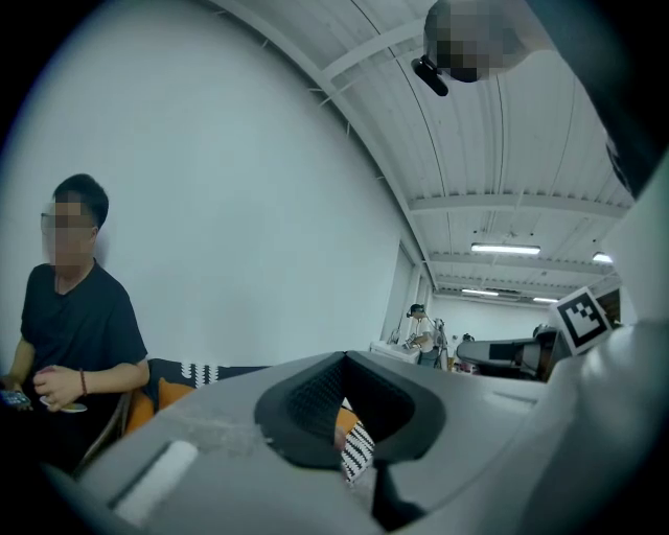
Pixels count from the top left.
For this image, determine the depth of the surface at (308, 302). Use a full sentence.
In this image, the depth of the surface at (308, 302) is roughly 107.1 centimetres.
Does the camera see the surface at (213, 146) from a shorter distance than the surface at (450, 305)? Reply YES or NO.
YES
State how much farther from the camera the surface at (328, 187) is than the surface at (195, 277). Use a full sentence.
The difference in camera distance, the surface at (328, 187) minus the surface at (195, 277), is 57.1 centimetres.
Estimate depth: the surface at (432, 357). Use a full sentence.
The distance from the camera to the surface at (432, 357) comes out to 190.0 centimetres.
